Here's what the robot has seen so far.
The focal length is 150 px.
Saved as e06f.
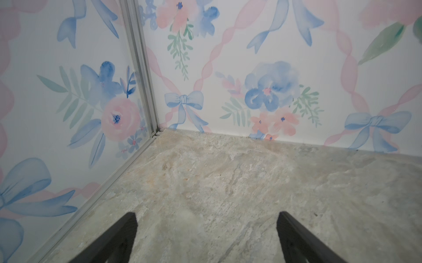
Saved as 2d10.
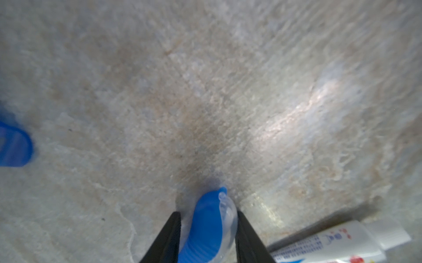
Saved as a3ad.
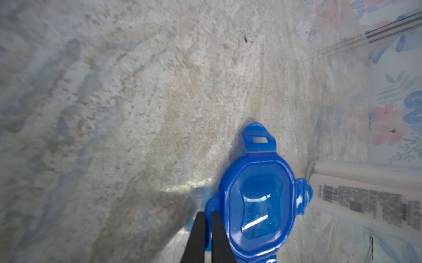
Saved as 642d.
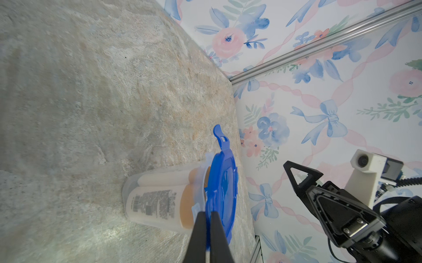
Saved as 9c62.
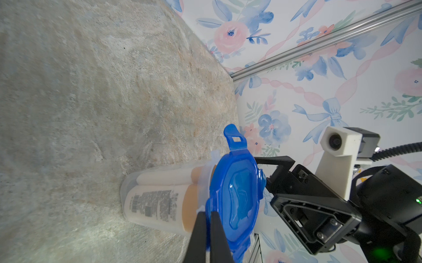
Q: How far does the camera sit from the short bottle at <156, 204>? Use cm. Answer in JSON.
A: {"answer_cm": 15.4}
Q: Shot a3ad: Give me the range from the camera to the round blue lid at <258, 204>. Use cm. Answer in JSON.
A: {"answer_cm": 11.5}
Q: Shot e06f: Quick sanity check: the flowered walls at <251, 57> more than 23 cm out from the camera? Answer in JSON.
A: {"answer": true}
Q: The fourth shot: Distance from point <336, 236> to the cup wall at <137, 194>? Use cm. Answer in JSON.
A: {"answer_cm": 28.1}
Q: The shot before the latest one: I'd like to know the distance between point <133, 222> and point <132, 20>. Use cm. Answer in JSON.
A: {"answer_cm": 32.4}
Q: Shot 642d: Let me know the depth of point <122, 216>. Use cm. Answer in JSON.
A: {"answer_cm": 20.0}
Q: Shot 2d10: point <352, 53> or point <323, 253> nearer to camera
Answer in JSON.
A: {"answer": "point <352, 53>"}
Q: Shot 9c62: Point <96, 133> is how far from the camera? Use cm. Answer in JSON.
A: {"answer_cm": 18.1}
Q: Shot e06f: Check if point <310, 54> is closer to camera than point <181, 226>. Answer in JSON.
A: {"answer": false}
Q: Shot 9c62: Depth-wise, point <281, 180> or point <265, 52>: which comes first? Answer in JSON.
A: {"answer": "point <281, 180>"}
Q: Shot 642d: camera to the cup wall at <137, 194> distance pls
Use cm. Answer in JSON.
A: {"answer_cm": 19.2}
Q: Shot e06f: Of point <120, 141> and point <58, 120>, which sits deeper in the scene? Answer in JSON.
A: {"answer": "point <120, 141>"}
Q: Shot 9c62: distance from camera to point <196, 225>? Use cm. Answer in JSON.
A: {"answer_cm": 8.0}
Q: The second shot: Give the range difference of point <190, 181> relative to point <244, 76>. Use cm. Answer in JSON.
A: {"answer_cm": 2.1}
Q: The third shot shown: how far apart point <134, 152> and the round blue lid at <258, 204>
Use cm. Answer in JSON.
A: {"answer_cm": 9.6}
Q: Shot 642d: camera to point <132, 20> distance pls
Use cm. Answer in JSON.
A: {"answer_cm": 27.2}
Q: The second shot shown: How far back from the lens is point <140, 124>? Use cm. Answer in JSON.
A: {"answer_cm": 7.7}
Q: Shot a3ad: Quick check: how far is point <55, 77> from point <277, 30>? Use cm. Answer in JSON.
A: {"answer_cm": 19.4}
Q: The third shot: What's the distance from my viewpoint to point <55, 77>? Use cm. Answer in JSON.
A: {"answer_cm": 6.2}
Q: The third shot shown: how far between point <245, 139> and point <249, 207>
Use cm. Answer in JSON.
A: {"answer_cm": 4.9}
